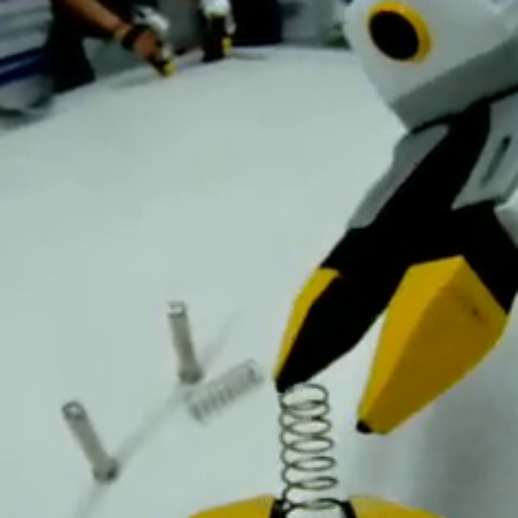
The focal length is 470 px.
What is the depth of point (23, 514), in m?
0.201
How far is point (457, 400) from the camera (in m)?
0.277
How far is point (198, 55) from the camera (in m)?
1.494
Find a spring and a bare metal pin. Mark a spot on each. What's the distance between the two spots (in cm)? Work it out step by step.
Spring: at (242, 378), depth ≈ 28.7 cm
Bare metal pin: at (189, 369), depth ≈ 28.6 cm
Gap across the image ≈ 3.4 cm
Depth gap = 28.7 − 28.6 = 0.1 cm
Distance = √(gap across the image² + depth gap²) = √(3.4² + 0.1²) = 3.4 cm
